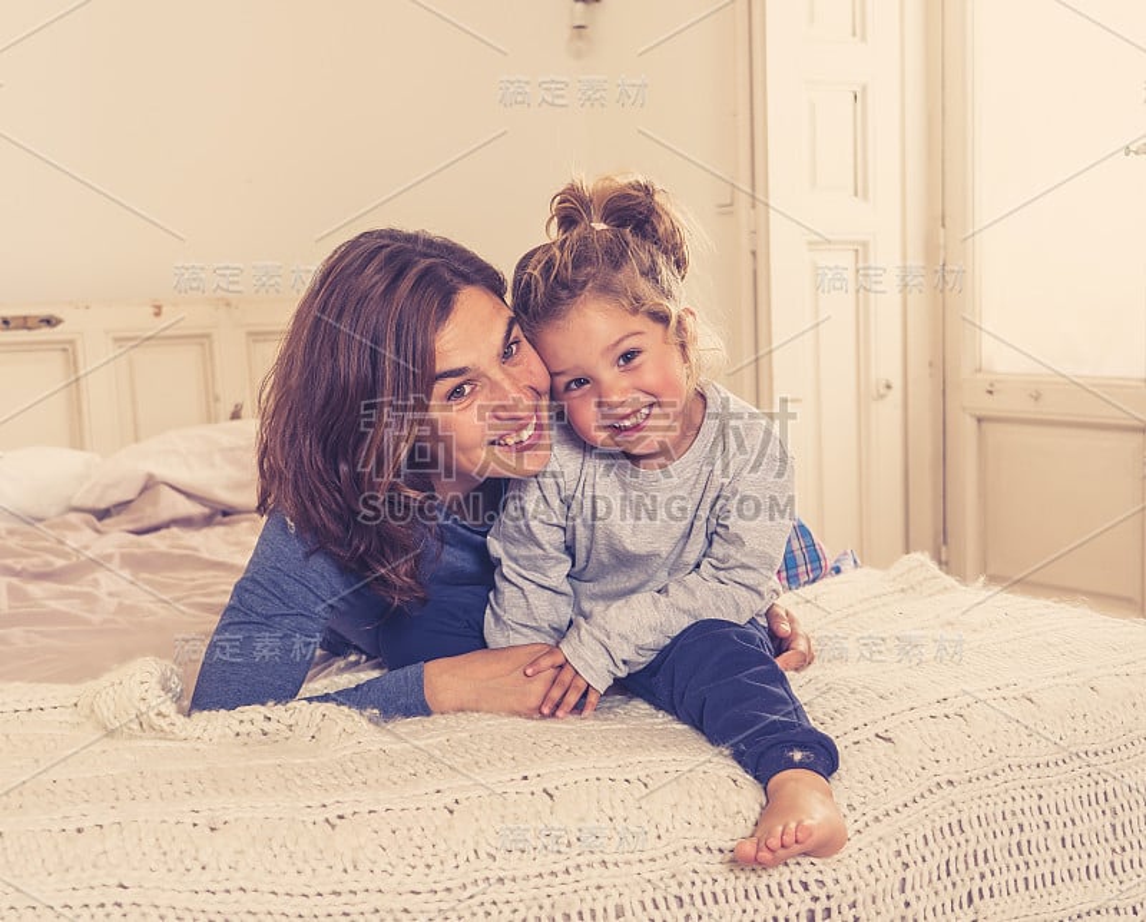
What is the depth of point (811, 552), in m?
1.754
